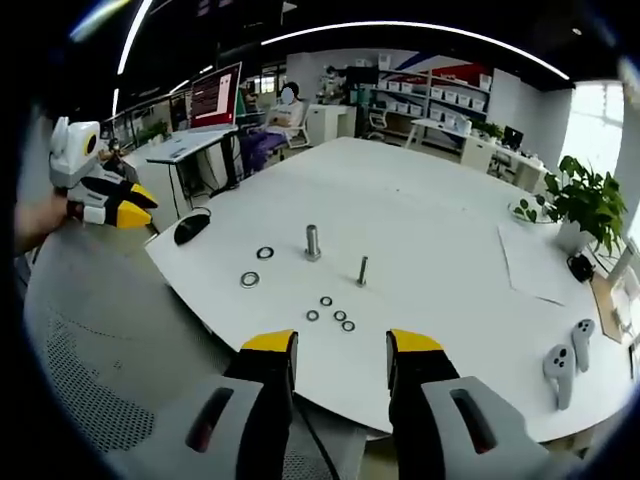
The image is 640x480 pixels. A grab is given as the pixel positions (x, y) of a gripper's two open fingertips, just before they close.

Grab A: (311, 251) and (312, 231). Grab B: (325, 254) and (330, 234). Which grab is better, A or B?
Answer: A

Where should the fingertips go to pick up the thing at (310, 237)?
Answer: [[297, 238], [328, 243]]

